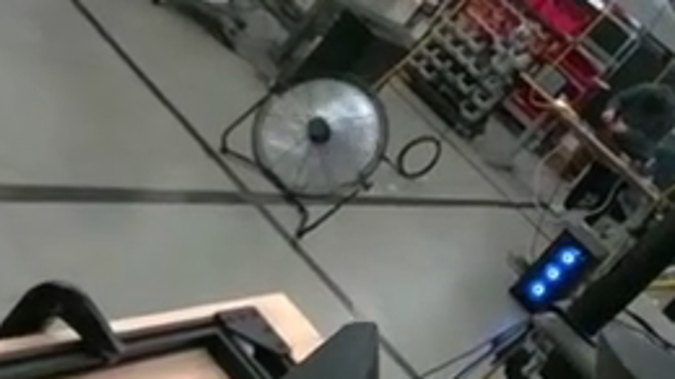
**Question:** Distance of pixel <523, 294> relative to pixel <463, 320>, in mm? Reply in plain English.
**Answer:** Pixel <463, 320> and pixel <523, 294> are 718 mm apart.

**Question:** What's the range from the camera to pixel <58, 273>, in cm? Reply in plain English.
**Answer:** The camera sees pixel <58, 273> at a depth of 212.4 cm.

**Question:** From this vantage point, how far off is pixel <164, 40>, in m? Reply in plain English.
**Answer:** The distance from the camera to pixel <164, 40> is 3.885 m.

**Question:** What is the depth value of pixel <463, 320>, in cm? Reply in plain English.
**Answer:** Relative to the camera, pixel <463, 320> sits at a depth of 350.4 cm.

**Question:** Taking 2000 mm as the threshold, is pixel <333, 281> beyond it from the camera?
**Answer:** yep

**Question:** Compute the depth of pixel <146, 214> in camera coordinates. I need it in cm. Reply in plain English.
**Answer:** From where the picture was taken, pixel <146, 214> is about 261.9 cm away.

